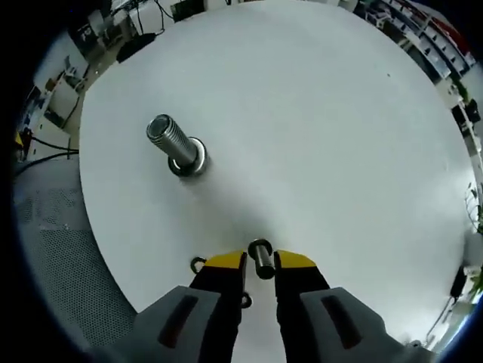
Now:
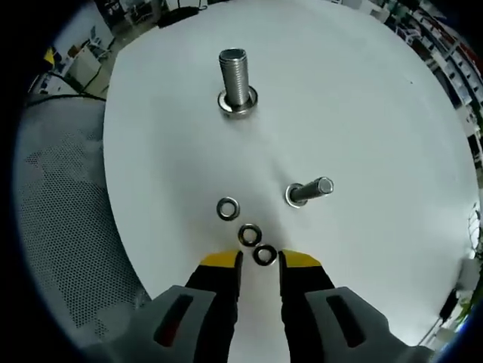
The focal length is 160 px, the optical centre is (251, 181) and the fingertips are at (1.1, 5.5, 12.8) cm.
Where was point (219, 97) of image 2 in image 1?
[170, 160]
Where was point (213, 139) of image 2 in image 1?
[174, 200]
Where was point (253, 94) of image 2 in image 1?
[201, 148]
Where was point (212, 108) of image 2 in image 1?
[166, 170]
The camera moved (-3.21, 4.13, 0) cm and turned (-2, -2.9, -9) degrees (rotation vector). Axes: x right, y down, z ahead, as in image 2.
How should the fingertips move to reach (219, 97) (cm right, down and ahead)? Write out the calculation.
In image 1: (170, 160)
Lens distortion: too large to triangulate
Depth ≈ 13.5 cm
Right of the camera ≈ -3.0 cm
Down from the camera ≈ -8.0 cm
From the fingertips = (right, down, depth) − fingertips = (-3.0, -8.0, 13.5) − (1.1, 5.5, 12.8) = (-4.1, -13.5, 0.7) cm
Between the fingers? no
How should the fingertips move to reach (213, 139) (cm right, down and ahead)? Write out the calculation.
In image 1: (174, 200)
Lens distortion: small
With the camera's turn undone = (174, 200) rotated by (2, 2.9, 9) degrees = (182, 183)
Disparity in y = 183 − 139 = 44 px
Pixels from centre = 183 − 181 = 2 px
Depth = (focal length × move down − pixels from centre × move ahead) / disparity = (160 × 4.13 − 2 × 0) / 44 = (660.8 − 0) / 44 = 660.8 / 44 = 15.0 cm
Right of the camera ≈ -3.6 cm
Down from the camera ≈ -4.1 cm
From the fingertips = (right, down, depth) − fingertips = (-3.6, -4.1, 15.0) − (1.1, 5.5, 12.8) = (-4.7, -9.6, 2.2) cm
Between the fingers? no
